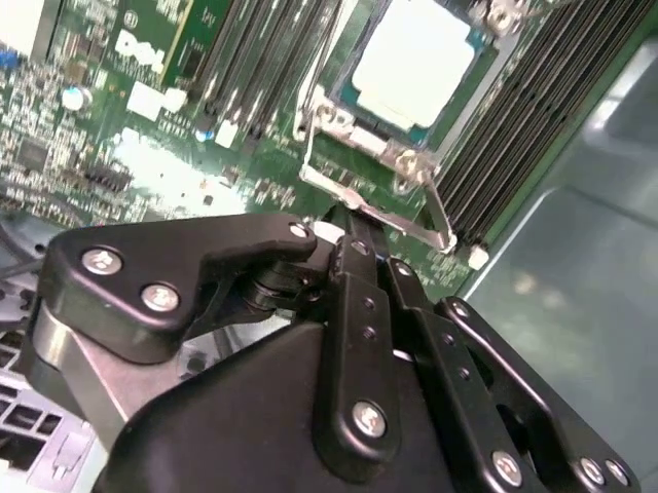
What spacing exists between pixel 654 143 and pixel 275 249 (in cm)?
16.4

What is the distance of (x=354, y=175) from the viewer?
19.9 cm

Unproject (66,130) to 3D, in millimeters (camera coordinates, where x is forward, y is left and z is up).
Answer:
(179, 115, 50)

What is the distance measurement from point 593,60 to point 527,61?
0.031 metres

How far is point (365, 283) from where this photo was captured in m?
0.101

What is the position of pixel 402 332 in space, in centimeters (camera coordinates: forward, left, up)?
(10.4, -1.9, -2.2)

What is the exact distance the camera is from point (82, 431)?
0.182m

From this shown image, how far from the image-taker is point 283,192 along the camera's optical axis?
0.654 feet

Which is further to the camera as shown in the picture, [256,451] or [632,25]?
[632,25]

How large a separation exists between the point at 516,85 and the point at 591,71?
0.037 meters

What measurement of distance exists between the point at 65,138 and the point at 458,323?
0.593 ft

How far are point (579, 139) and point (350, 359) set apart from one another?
0.188 metres

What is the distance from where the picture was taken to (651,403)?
126 mm

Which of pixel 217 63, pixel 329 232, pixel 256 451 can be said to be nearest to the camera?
pixel 256 451

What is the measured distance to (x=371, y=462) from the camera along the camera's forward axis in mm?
57

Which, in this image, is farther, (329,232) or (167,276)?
(329,232)

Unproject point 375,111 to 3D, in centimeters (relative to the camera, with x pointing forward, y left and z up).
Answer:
(18.1, -2.2, 5.9)

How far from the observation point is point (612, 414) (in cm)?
13.4

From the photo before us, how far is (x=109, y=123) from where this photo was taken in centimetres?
17.9

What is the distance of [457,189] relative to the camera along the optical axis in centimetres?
20.6

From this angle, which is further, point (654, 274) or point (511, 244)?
point (511, 244)

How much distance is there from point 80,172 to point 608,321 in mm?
229

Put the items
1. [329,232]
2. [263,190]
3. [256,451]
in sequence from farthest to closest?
[263,190]
[329,232]
[256,451]
